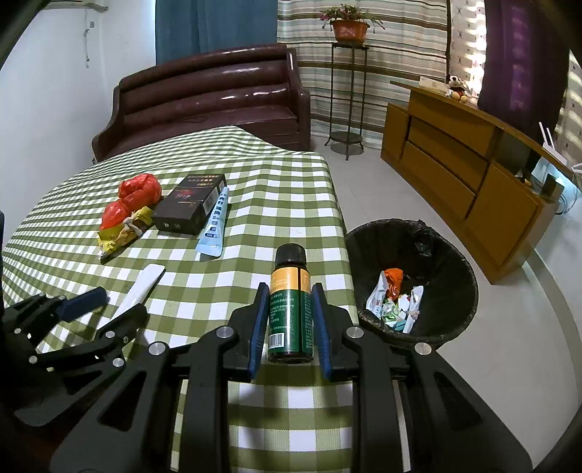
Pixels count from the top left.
I'm trying to tell which is farther from the camera, the black bin at pixel (454,262) or the small green bottle at pixel (291,308). Format: JSON
Answer: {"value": "black bin"}
Depth reading at the spot at pixel (173,112), in cm? Format: JSON
Answer: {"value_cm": 159.8}
Which is farther from the spot the photo was taken from, the spot at pixel (279,182) or the spot at pixel (216,306)? Format: JSON
Answer: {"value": "spot at pixel (279,182)"}
Camera distance of the spot at pixel (432,74), in cm? Format: JSON
Answer: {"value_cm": 120.3}
distance the spot at pixel (103,172) and the black bin at pixel (454,262)
Report lengths in cm. Format: JSON
Answer: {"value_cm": 77.1}
Find the distance between the spot at pixel (334,91) and the camera. Report lengths in cm. Format: JSON
Answer: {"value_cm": 165.8}
Between the spot at pixel (103,172) and the spot at pixel (327,321), which is nearer the lens? Format: JSON
Answer: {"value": "spot at pixel (327,321)"}
